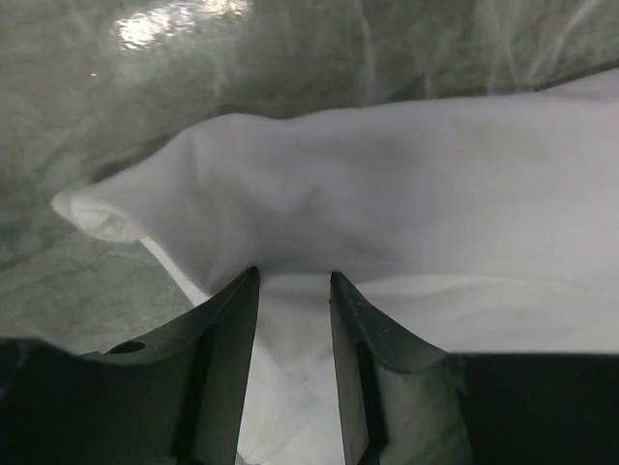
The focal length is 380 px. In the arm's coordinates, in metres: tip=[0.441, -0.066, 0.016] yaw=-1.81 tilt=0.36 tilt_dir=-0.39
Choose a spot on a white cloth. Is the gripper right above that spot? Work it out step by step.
White cloth: pixel (467, 212)
Where the gripper would land: (293, 274)
Offset right in the picture ≈ 0.064 m
Offset up in the picture ≈ 0.028 m
Picture right, in the arm's axes = (cos(yaw), sin(yaw)) = (cos(-1.81), sin(-1.81)) = (-0.237, -0.972)
Picture up, in the arm's axes = (-sin(yaw), cos(yaw)) = (0.972, -0.237)
Move = offset right · picture right + offset up · picture up = 0.064 · (-0.237, -0.972) + 0.028 · (0.972, -0.237) = (0.012, -0.069) m
New position = tip + move = (0.441, -0.066) + (0.012, -0.069) = (0.453, -0.135) m
Length of the move = √(0.012² + (-0.069)²) = 0.070 m
Lined up (within 0.02 m)? 0.070 ≥ 0.02, so no
